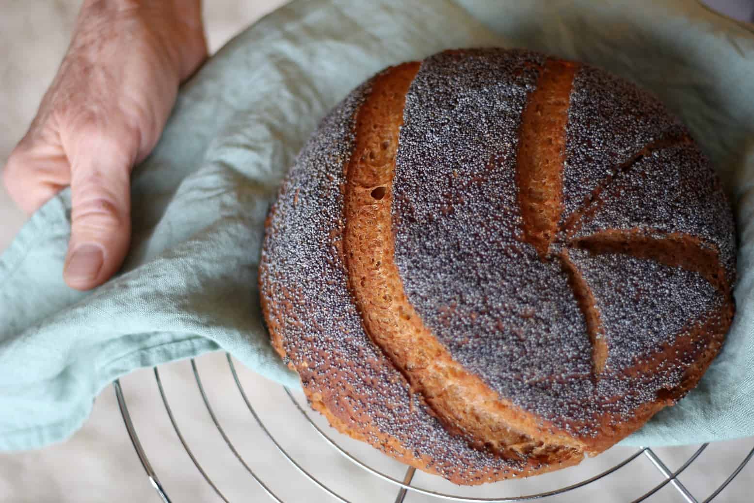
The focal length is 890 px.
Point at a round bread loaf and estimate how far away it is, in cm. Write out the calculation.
Location: (497, 264)
Edges: (263, 286), (730, 241)
Span in pixels = √((730 − 263)² + (286 − 241)²) = 469 px
Actual span ≈ 19.0 cm
Distance from the camera = focal length × actual span / span in pixels = 890 × 19.0 / 469 = 36.1 cm
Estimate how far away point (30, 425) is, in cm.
44.9
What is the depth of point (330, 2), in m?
0.513
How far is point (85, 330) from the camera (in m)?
0.407
